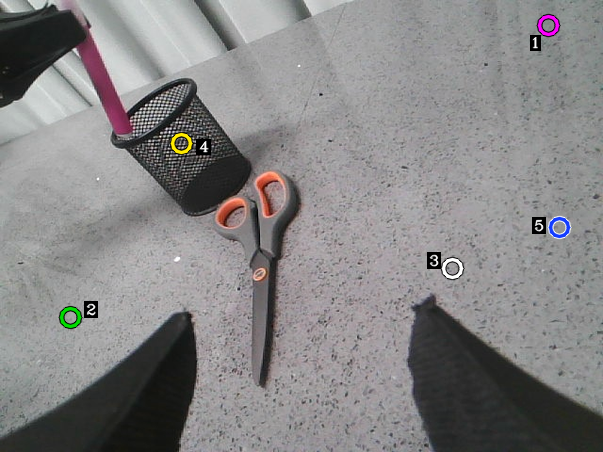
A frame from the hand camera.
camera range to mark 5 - 25 centimetres.
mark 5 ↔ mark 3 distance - 6 centimetres.
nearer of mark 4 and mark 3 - Mark 3.
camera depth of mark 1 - 38 centimetres.
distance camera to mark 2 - 43 centimetres.
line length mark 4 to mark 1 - 32 centimetres.
